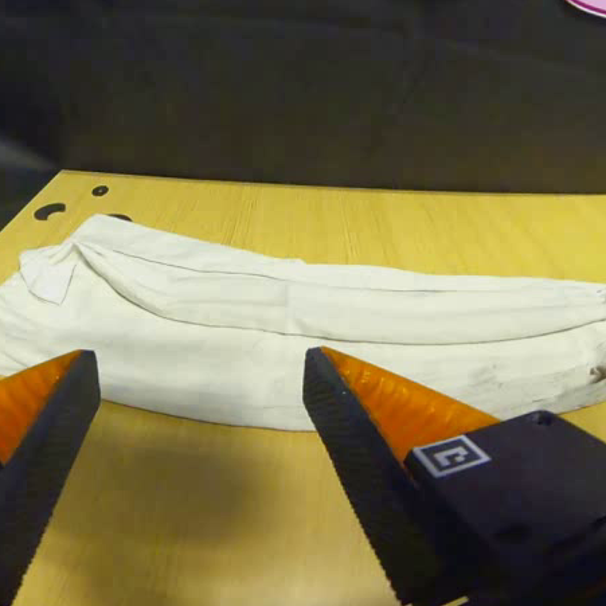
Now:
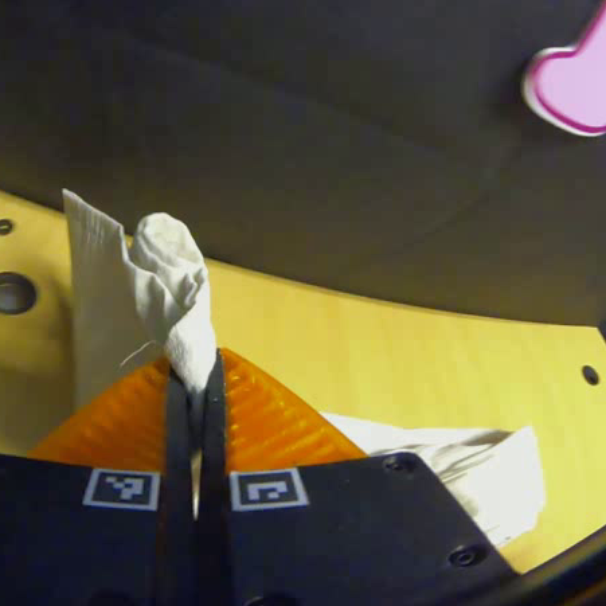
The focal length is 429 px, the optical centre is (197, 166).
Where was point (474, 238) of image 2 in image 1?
[452, 99]
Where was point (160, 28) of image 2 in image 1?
[159, 6]
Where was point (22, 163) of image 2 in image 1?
[105, 137]
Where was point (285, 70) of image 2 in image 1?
[239, 8]
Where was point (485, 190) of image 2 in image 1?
[428, 52]
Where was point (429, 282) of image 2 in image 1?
[445, 156]
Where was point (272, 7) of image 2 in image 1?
out of view
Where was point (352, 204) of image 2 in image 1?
[336, 92]
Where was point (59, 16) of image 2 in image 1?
[100, 17]
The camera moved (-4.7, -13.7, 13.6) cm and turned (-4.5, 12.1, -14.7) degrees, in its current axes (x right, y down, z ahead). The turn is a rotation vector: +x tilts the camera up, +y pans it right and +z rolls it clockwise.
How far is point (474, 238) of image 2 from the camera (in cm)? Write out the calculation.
In image 1: (452, 99)
Lens distortion: too large to triangulate
Depth by eye ≈ 34.6 cm
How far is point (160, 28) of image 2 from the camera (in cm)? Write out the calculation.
In image 1: (159, 6)
Lens distortion: too large to triangulate
Depth by eye ≈ 24.8 cm
